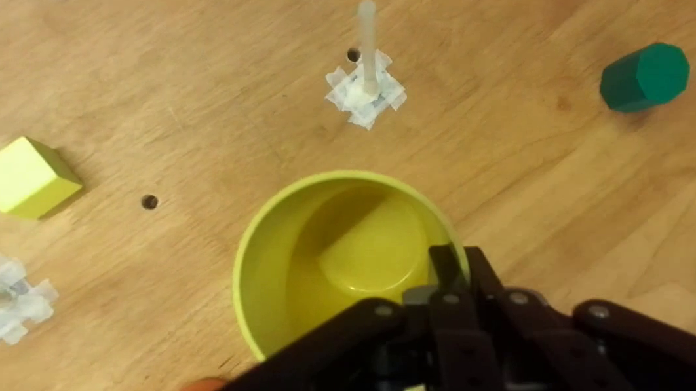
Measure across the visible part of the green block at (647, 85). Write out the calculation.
Actual span ≈ 3.7 cm
Edges: (633, 52), (656, 105)
Apparent span = √((656 − 633)² + (105 − 52)²) = 58 px
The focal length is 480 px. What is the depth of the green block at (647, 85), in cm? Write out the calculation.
Depth = focal length × actual span / apparent span = 480 × 3.7 / 58 = 30.6 cm
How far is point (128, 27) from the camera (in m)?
0.290
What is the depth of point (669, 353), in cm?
10.4
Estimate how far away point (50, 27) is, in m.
0.283
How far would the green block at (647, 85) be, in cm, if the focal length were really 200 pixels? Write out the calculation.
Depth = focal length × actual span / apparent span = 200 × 3.7 / 58 = 12.8 cm
